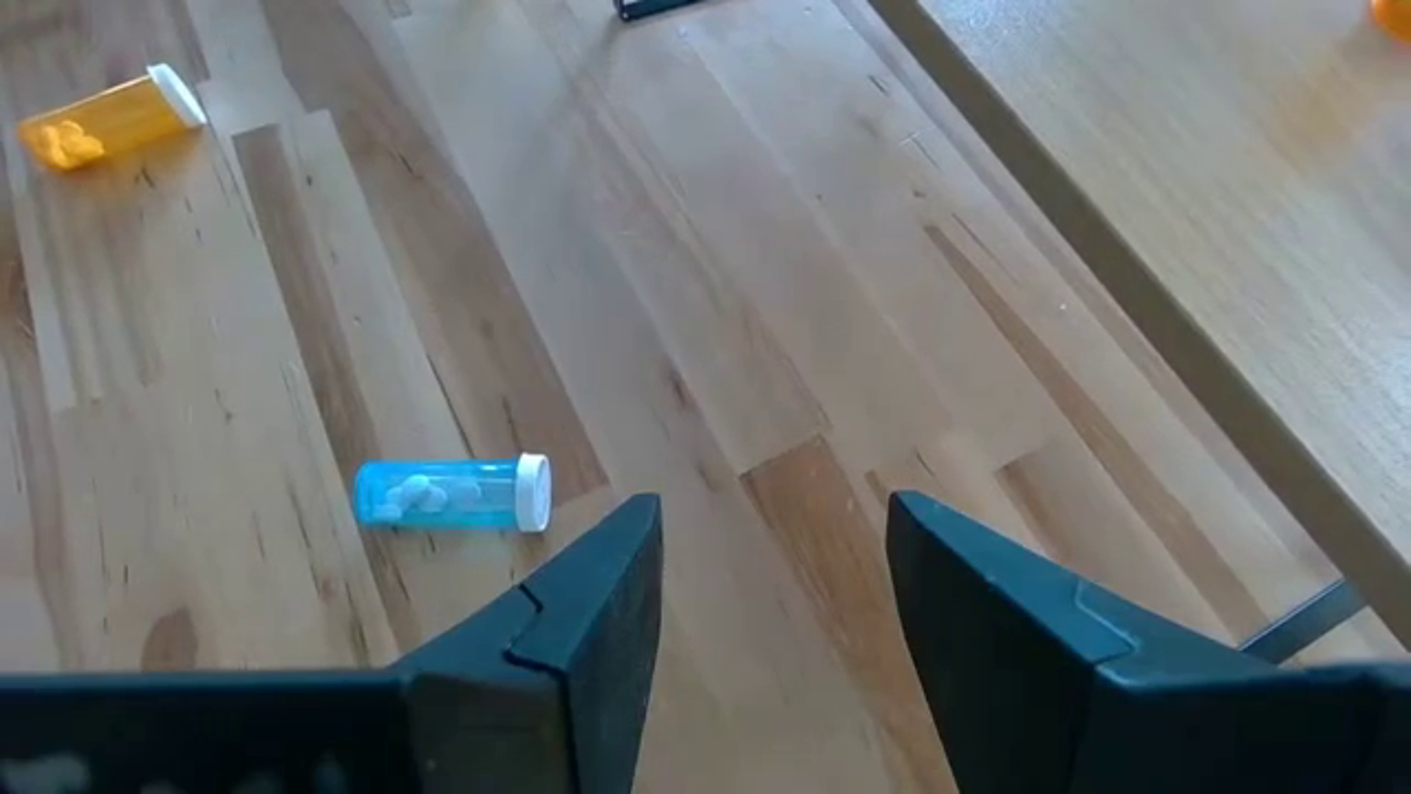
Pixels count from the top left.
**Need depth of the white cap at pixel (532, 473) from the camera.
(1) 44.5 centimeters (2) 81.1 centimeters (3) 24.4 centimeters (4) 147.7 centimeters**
3

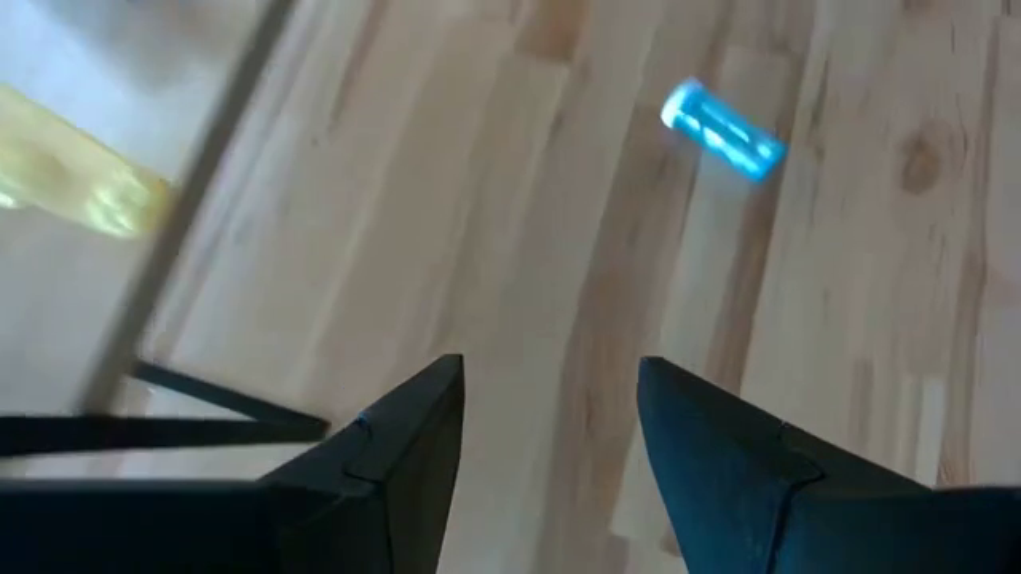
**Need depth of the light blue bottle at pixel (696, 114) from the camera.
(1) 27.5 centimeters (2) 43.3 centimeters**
1

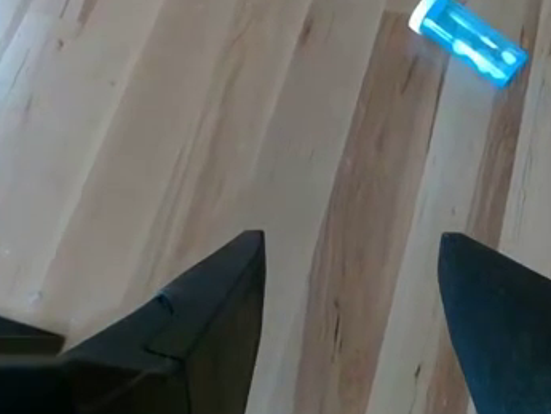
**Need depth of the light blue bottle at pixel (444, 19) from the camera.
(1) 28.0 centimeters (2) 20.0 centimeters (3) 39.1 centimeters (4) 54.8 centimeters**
1

